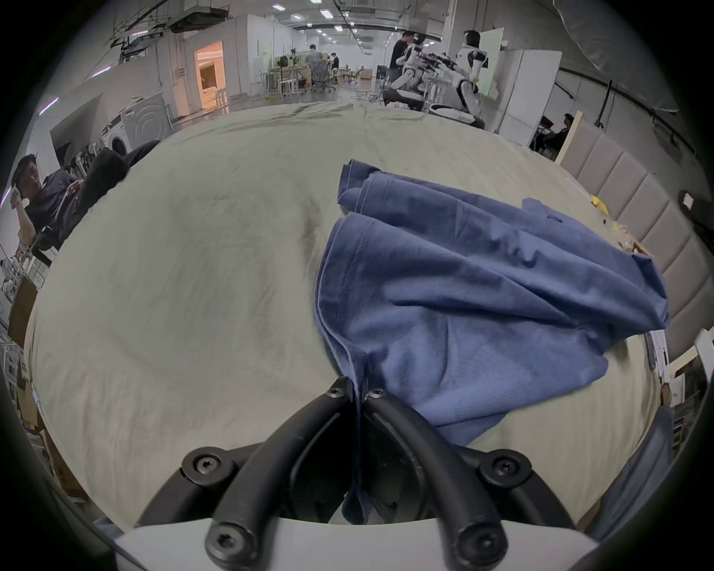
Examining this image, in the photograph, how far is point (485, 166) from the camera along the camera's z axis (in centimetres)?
39.6

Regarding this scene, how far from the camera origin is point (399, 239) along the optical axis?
0.495 ft

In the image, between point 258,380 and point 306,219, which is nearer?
point 258,380

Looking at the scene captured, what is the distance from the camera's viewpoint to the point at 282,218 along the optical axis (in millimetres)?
224

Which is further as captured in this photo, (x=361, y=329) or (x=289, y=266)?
(x=289, y=266)

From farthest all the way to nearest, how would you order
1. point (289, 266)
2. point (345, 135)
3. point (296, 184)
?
point (345, 135), point (296, 184), point (289, 266)

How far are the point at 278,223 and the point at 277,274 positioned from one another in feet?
0.236

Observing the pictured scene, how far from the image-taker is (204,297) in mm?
164

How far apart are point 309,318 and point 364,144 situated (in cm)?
38.1

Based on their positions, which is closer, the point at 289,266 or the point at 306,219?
the point at 289,266

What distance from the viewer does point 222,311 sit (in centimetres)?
15.8

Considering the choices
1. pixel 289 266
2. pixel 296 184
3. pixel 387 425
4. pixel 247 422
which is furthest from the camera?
pixel 296 184

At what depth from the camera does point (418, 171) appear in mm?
317

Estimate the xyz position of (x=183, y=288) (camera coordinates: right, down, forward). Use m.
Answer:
(-0.176, 0.002, 0.168)

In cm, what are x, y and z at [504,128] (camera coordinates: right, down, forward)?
(212.9, -229.7, 199.6)

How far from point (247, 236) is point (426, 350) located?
206 millimetres

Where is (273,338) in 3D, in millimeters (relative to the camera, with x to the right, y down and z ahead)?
(-64, 40, 151)

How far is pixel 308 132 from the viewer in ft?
1.323

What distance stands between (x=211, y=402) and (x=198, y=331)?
0.205 feet

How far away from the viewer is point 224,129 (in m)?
0.481

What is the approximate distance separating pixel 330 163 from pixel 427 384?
0.333m

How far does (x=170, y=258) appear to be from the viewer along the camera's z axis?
0.614 feet

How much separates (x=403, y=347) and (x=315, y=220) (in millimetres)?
164
